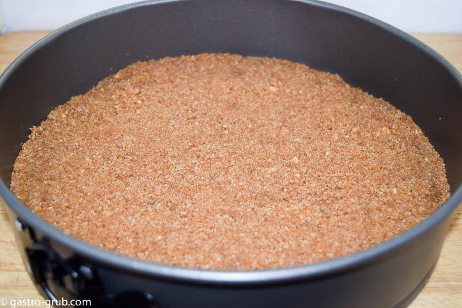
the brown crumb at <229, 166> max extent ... 22.5 centimetres.
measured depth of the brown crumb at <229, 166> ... 37.6 centimetres.
